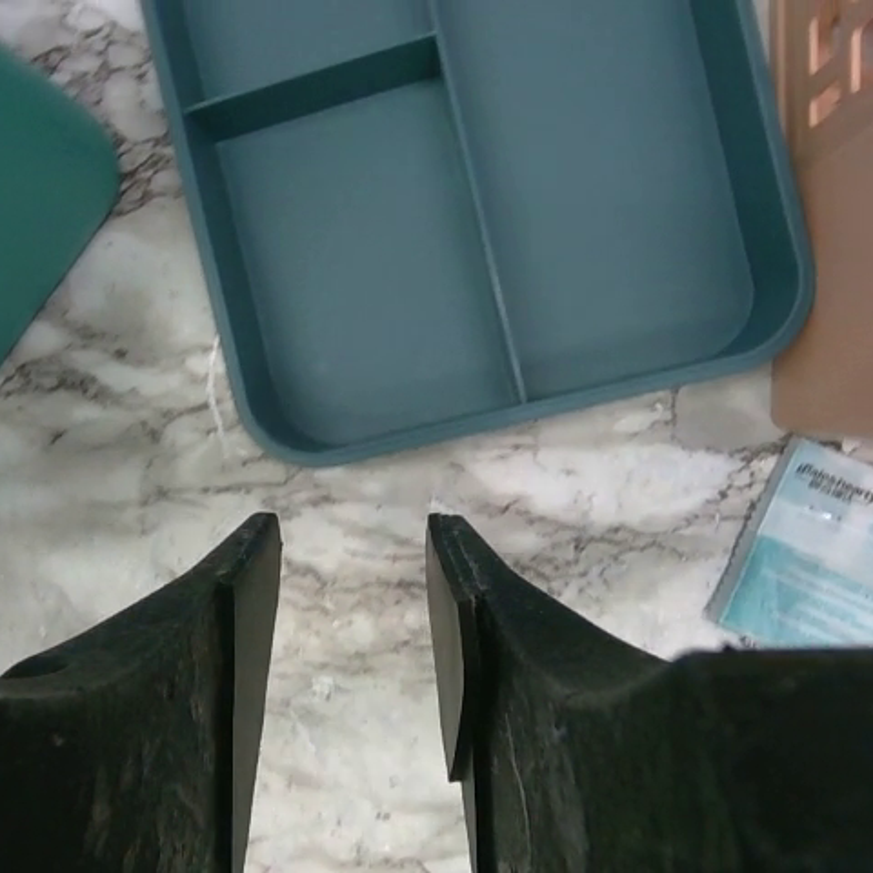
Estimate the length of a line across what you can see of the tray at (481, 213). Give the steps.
Actual size ≈ 15.4 cm
Edge pixels: (199, 242), (773, 110)
Size in the image = sqrt((773 - 199)^2 + (242 - 110)^2) = 589 px
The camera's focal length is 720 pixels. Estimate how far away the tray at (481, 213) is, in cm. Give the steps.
Depth = focal length * actual size / size in the image = 720 * 15.4 / 589 = 18.8 cm
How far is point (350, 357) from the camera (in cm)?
22.2
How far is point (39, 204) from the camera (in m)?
0.197
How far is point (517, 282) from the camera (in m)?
0.215
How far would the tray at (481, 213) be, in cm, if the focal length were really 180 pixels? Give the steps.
Depth = focal length * actual size / size in the image = 180 * 15.4 / 589 = 4.7 cm
